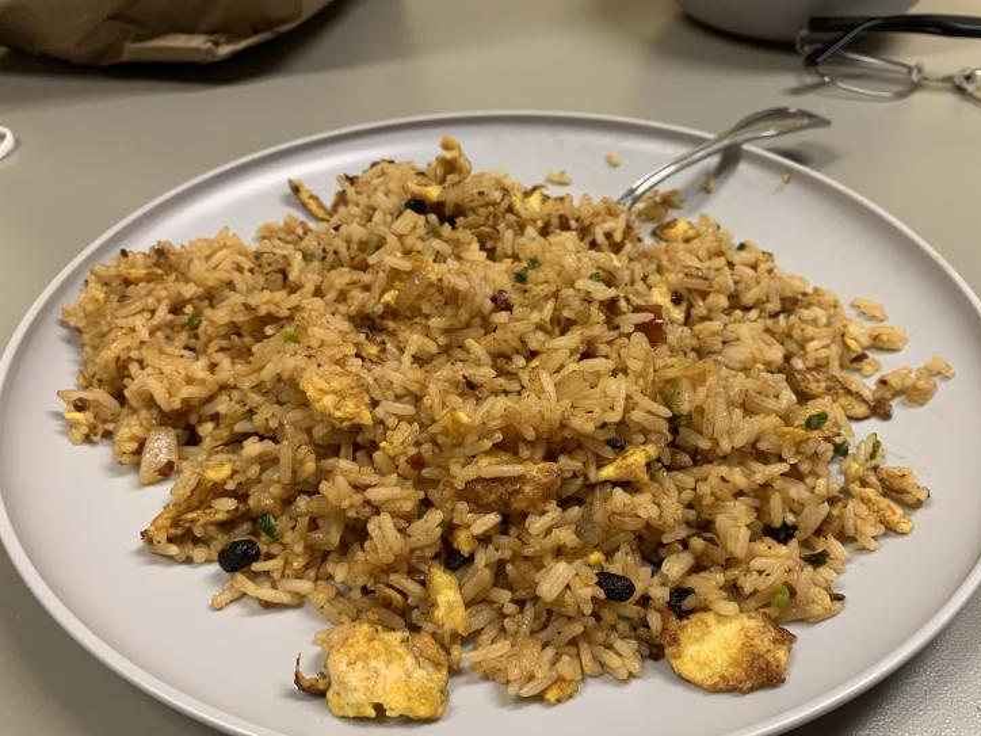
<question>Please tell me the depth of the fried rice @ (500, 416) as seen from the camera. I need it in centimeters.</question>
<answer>31 centimeters</answer>
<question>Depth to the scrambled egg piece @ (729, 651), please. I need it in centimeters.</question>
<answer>28 centimeters</answer>
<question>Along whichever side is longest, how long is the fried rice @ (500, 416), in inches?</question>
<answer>9 inches</answer>
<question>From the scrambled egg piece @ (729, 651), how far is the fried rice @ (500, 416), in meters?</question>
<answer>0.08 meters</answer>
